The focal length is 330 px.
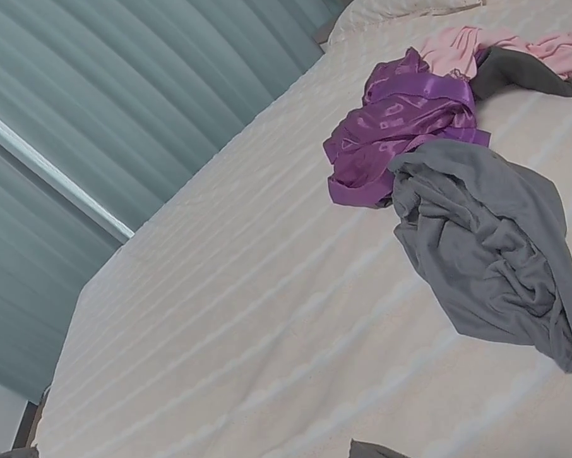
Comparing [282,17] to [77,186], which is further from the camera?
[282,17]

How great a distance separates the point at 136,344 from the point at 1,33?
5.138 ft

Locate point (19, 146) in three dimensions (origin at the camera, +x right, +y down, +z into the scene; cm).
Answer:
(-120.9, -45.2, 120.4)

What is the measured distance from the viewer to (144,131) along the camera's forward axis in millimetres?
1469

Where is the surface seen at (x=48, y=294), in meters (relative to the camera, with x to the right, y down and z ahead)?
(-1.355, 0.343, 1.526)

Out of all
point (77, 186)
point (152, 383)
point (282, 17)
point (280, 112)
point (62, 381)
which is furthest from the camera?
point (282, 17)

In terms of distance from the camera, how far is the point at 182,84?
4.840 feet

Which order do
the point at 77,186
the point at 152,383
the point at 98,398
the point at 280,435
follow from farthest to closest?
1. the point at 77,186
2. the point at 98,398
3. the point at 152,383
4. the point at 280,435

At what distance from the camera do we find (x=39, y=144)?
49.83 inches

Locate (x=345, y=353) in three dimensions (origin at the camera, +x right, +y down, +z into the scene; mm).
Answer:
(67, 128, 337)

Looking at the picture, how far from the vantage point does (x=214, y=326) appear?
49.8cm

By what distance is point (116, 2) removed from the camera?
1.224 meters

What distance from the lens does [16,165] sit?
1.252m

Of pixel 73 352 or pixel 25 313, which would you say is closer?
pixel 73 352

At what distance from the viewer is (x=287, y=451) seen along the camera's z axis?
280mm

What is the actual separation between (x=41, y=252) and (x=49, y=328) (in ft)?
1.764

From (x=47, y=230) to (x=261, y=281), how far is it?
1.506m

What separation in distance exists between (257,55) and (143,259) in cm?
117.5

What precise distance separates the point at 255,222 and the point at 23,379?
2.214 m

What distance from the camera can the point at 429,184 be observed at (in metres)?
0.342

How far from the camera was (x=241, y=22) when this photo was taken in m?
1.489

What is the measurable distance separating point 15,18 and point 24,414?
2.512m

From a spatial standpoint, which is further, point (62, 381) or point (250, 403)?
point (62, 381)
